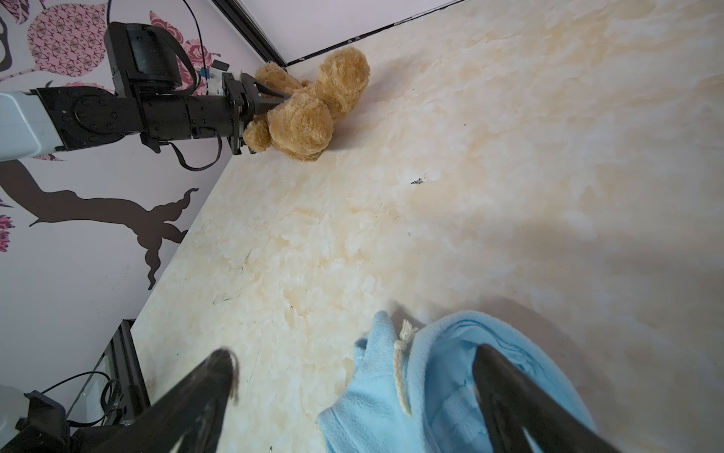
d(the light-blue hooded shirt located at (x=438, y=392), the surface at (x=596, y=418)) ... 86mm
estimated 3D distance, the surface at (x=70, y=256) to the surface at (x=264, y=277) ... 474mm
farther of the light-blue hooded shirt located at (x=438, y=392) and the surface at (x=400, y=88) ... The surface at (x=400, y=88)
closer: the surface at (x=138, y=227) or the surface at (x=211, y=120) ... The surface at (x=211, y=120)
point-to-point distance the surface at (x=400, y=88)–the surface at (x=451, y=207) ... 211mm
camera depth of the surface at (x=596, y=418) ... 144mm
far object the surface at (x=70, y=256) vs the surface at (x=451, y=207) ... The surface at (x=70, y=256)
